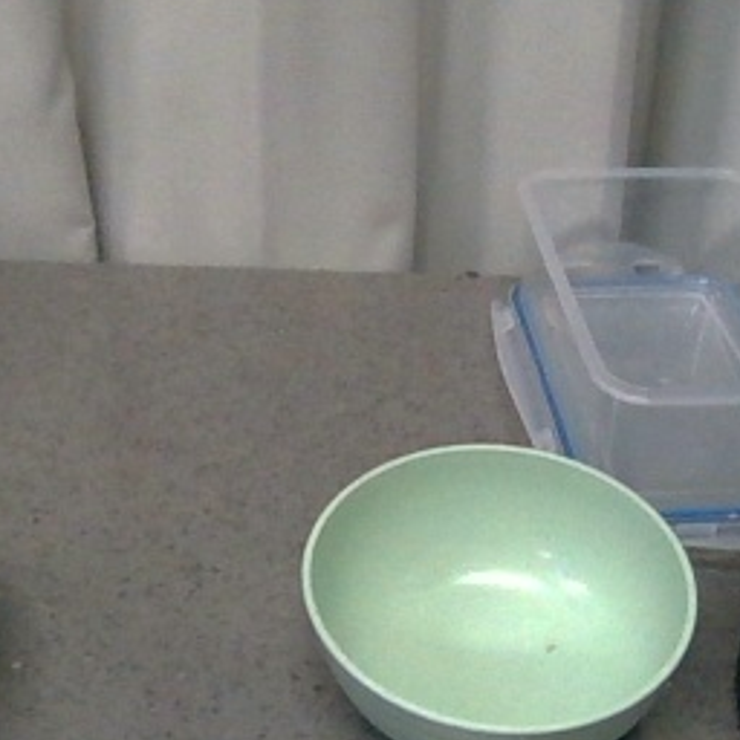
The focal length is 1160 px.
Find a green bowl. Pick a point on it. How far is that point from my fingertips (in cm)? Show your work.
Where the fingertips would meet: pixel (427, 556), depth ≈ 10.0 cm
Green bowl: pixel (498, 599), depth ≈ 44.2 cm
Forward = object depth - fingertip depth = 44.2 - 10.0 = 34.2 cm
Right of the fingertips ≈ 5.4 cm
Down from the fingertips ≈ 9.3 cm
Total distance = sqrt(forward^2 + right^2 + down^2) = sqrt(34.2^2 + 5.4^2 + 9.3^2) = 35.9 cm
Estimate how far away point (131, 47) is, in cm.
61.9
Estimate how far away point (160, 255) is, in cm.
69.3
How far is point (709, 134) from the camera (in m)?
0.65
